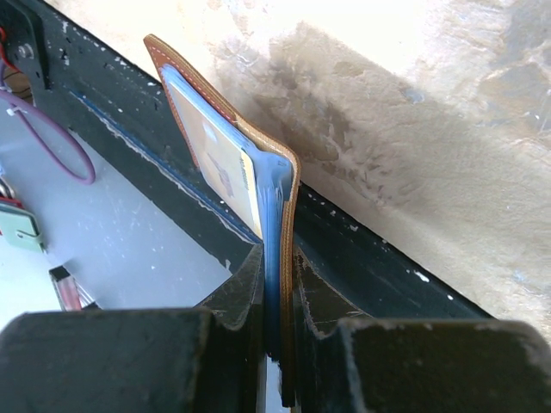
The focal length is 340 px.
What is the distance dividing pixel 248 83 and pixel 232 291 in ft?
0.437

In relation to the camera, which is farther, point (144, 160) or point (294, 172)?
point (144, 160)

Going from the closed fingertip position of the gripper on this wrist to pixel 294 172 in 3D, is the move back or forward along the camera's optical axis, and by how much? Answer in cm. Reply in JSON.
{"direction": "back", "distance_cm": 3.7}

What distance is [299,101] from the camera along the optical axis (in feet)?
0.567

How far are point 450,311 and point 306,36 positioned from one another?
0.496 ft

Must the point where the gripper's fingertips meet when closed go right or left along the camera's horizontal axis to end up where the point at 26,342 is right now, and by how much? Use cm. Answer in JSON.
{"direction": "left", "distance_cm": 2.3}

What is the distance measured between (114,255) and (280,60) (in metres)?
0.368

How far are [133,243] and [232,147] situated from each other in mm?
295

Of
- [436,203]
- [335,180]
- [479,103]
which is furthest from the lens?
[335,180]

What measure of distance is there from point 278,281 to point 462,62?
0.103 m

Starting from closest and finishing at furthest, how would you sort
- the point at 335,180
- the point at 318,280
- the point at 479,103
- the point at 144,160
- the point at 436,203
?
the point at 318,280 < the point at 479,103 < the point at 436,203 < the point at 335,180 < the point at 144,160

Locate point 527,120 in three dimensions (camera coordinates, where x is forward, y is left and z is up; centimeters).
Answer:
(11.8, -8.7, 3.2)

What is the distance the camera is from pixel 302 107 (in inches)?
6.82

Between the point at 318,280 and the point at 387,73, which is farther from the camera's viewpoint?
the point at 387,73

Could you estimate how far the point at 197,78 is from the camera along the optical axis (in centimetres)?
12.9

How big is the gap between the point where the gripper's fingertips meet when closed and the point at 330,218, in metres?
0.053

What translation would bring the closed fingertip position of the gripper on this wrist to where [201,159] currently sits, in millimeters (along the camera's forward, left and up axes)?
(17, 38, 43)

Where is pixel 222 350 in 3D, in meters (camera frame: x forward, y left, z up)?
(0.042, 0.007, -0.017)

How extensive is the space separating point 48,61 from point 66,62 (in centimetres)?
3.6

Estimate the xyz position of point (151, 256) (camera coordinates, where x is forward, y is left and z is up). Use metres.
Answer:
(0.362, 0.141, -0.048)

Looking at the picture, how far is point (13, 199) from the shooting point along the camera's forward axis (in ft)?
2.049

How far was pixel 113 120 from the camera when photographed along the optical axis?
29.1 centimetres

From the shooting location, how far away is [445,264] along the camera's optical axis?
0.536 feet

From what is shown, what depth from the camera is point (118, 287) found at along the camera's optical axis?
48.7 cm

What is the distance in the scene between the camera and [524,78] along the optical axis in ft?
0.373

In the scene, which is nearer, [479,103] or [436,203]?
[479,103]

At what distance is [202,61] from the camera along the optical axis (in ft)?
0.659
